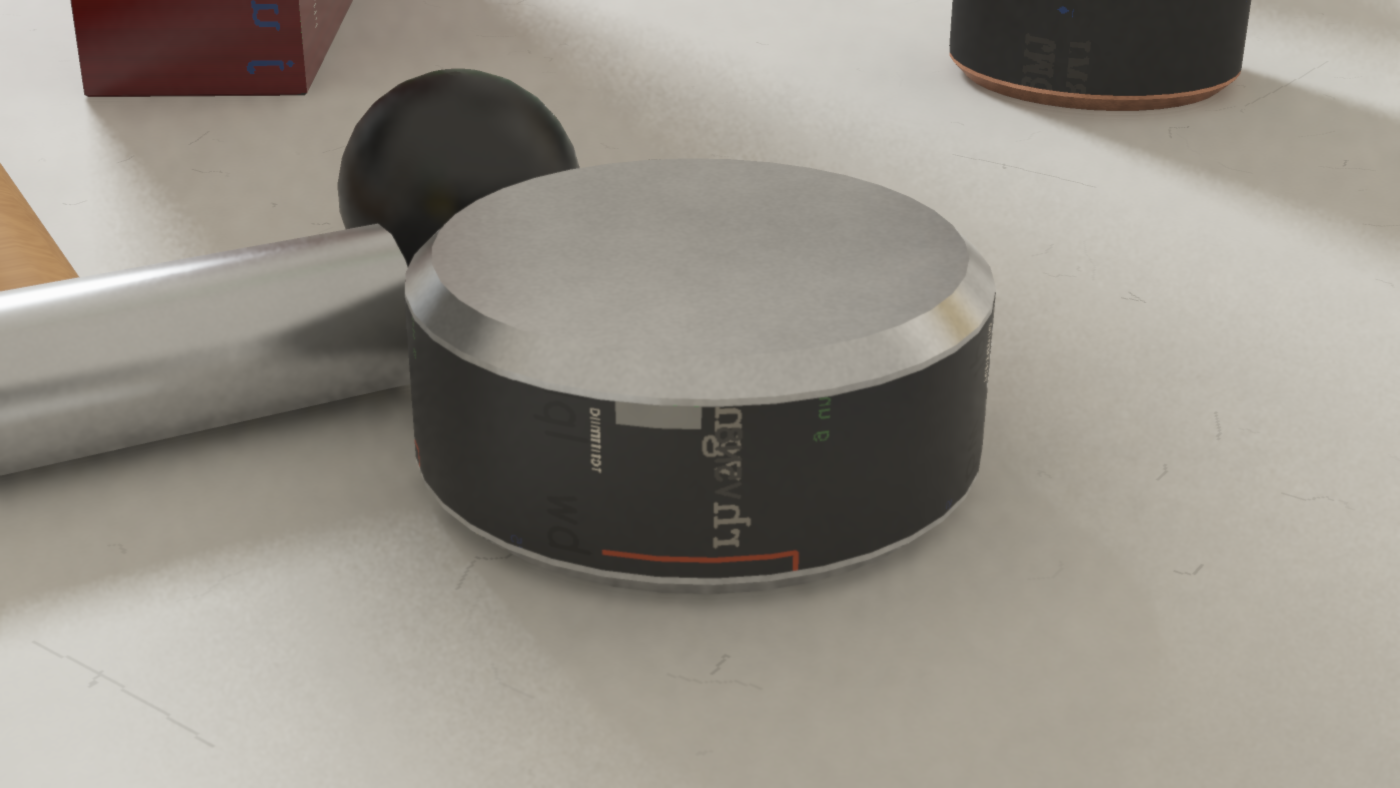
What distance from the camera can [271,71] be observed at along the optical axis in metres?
0.440

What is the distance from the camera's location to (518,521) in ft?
0.787

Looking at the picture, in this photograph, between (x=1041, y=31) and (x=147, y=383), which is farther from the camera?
(x=1041, y=31)

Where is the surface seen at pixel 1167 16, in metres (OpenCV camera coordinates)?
(0.110, -0.089, 0.424)

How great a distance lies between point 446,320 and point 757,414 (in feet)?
0.149

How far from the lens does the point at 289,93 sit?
1.452 feet

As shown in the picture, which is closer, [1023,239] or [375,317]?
[375,317]

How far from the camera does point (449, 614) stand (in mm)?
236

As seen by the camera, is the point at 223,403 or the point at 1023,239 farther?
the point at 1023,239

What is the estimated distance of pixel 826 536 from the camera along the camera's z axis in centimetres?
23.6

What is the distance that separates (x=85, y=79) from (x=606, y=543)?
0.866ft

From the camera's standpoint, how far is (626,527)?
0.233 m

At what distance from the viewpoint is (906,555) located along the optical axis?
0.821ft

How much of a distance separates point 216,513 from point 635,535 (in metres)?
0.067

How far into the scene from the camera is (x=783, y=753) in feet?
0.689

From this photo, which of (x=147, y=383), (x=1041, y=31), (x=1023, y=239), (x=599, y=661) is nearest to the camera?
(x=599, y=661)

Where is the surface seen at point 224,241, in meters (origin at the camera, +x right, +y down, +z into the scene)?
(-0.094, -0.030, 0.355)

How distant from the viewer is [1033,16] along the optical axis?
43.1cm

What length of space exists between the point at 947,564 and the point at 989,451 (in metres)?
0.035

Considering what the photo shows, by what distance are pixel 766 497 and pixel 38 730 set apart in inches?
3.63

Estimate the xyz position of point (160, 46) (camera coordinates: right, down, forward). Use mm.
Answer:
(-130, -84, 436)

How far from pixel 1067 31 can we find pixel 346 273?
0.711 feet

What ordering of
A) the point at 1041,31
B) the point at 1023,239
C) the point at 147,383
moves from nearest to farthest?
1. the point at 147,383
2. the point at 1023,239
3. the point at 1041,31
